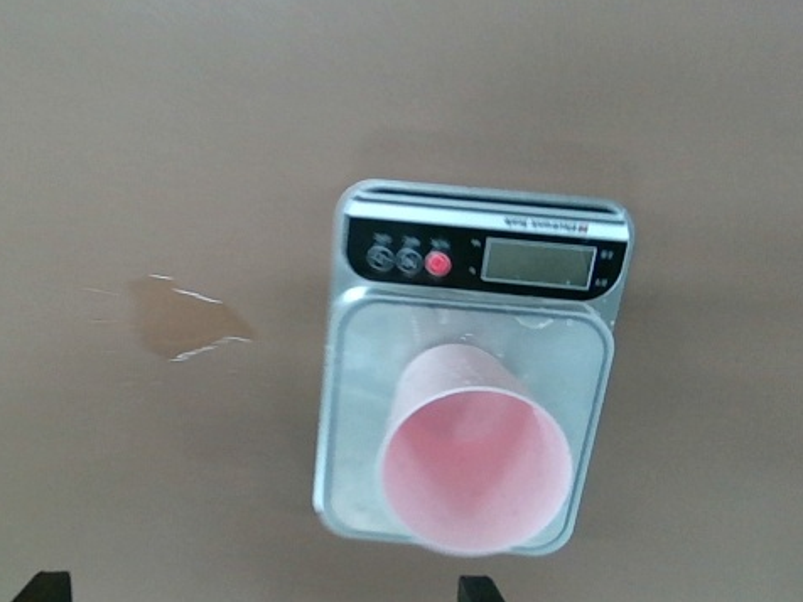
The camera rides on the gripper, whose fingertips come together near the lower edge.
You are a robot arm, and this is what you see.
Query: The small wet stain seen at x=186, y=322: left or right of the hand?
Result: left
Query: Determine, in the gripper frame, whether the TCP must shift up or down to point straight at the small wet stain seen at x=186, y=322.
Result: up
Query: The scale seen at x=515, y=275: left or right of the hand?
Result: right
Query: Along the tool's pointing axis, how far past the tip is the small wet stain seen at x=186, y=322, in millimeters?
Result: 219 mm
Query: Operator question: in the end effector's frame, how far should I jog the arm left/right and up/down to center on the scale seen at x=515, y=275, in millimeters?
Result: 114 mm right and 81 mm up
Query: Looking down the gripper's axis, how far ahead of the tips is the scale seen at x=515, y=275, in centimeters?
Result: 17.3 cm
